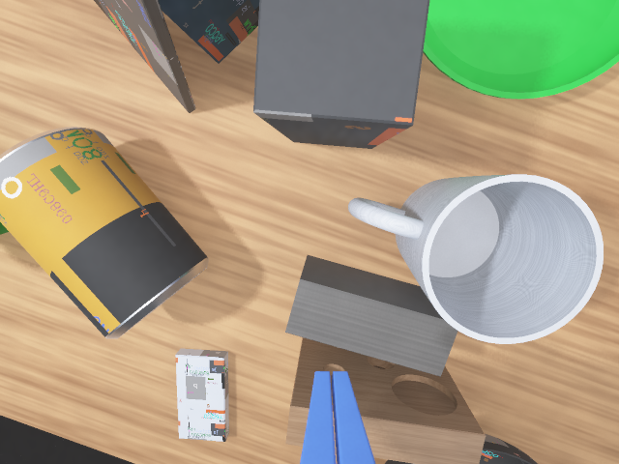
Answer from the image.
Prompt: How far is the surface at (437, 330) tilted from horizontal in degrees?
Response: 0

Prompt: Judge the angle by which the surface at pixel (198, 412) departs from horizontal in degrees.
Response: 0

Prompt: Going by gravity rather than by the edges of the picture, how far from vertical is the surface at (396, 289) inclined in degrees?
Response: 0

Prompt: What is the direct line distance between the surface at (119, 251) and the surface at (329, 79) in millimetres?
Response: 142

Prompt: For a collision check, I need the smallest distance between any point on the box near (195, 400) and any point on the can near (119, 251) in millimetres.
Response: 38

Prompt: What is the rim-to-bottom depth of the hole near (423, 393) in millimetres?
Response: 4

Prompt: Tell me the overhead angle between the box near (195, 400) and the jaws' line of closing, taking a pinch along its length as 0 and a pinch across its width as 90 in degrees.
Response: 89

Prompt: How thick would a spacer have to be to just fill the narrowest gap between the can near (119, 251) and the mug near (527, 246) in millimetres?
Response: 94

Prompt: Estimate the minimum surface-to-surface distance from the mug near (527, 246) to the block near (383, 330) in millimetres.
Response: 6

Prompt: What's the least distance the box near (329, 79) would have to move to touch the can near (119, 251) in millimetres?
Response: 87

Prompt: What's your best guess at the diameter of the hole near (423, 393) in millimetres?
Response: 37

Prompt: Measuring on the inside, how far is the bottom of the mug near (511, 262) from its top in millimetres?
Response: 83

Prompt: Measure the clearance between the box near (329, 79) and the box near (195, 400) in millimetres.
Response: 162

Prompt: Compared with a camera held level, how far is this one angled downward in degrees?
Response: 79

